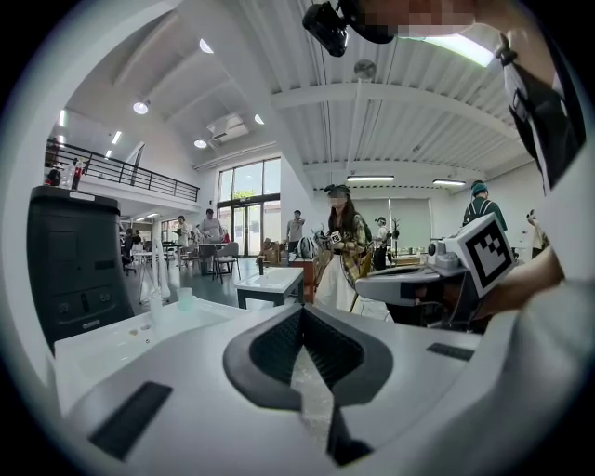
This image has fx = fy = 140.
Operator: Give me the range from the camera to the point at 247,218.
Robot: The depth is 580.4cm.
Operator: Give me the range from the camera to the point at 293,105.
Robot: The depth is 134.4cm.
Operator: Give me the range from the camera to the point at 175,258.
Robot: The depth is 329.2cm.
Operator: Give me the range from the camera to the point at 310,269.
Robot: The depth is 226.4cm.
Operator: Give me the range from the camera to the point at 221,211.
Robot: The depth is 595.1cm.
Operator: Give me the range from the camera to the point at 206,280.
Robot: The depth is 252.9cm.
